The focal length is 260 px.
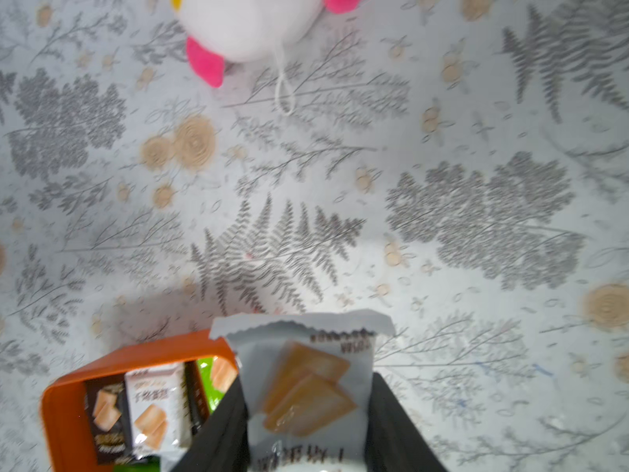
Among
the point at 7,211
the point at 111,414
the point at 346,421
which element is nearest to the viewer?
the point at 346,421

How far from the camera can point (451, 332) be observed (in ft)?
0.650

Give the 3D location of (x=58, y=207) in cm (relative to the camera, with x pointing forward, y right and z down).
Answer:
(26.7, -26.6, -2.7)

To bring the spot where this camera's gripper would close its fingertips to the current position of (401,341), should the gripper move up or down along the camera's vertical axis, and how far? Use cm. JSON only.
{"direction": "down", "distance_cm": 2.5}

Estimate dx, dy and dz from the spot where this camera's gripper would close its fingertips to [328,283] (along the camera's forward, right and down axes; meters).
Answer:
(0.119, 0.012, -0.015)

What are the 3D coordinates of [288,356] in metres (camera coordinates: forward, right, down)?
(0.076, -0.008, 0.032)

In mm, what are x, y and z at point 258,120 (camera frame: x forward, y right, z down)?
(221, -48, -91)

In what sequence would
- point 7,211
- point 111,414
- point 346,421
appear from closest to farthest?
point 346,421, point 111,414, point 7,211

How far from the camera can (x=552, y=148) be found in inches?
7.16

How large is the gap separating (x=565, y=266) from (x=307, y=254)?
17.9cm

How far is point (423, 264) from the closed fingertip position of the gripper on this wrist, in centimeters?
13.7

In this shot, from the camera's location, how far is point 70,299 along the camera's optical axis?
26.9 centimetres

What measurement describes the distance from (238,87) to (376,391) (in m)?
0.231

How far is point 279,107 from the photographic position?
0.711 ft

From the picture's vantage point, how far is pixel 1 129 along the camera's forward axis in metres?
0.278

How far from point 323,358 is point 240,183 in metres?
0.181

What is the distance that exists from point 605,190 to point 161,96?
34.8cm

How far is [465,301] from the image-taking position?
7.69 inches

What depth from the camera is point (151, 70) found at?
0.239 m

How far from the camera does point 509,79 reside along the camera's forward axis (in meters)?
0.185

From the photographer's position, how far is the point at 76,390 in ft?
0.741

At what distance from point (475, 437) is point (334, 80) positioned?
0.273m

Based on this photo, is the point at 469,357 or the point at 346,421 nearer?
the point at 346,421

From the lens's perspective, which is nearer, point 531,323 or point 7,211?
point 531,323

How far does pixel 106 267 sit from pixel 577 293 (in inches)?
15.43

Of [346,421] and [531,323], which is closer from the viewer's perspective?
[346,421]

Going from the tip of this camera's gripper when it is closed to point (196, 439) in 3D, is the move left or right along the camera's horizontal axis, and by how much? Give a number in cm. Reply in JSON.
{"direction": "left", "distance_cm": 2.7}
